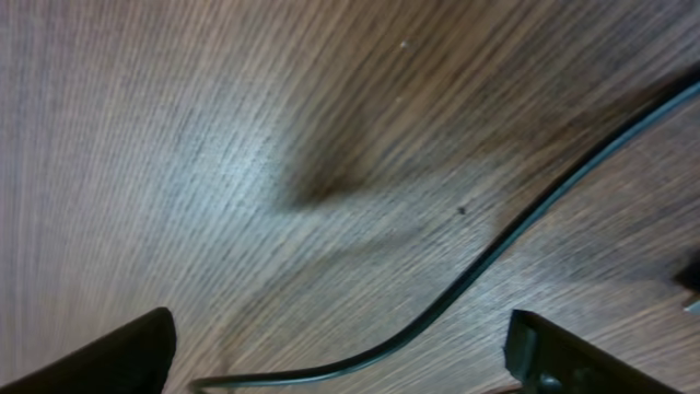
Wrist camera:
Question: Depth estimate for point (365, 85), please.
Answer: 3.6 in from the camera.

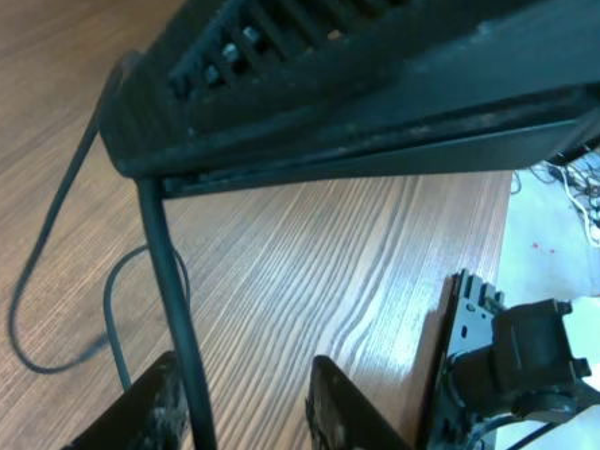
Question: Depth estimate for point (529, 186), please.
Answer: 87.6 in from the camera.

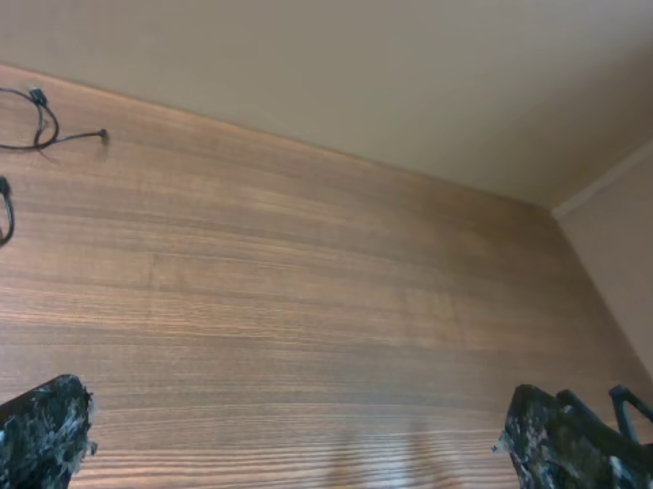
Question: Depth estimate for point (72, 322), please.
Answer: 17.0 in from the camera.

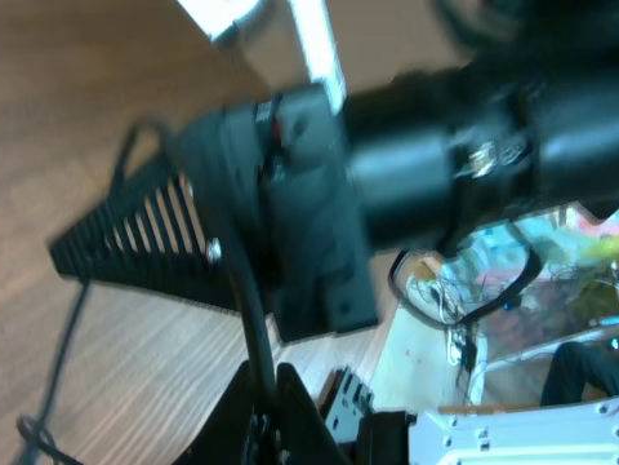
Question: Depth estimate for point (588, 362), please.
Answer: 66.5 in from the camera.

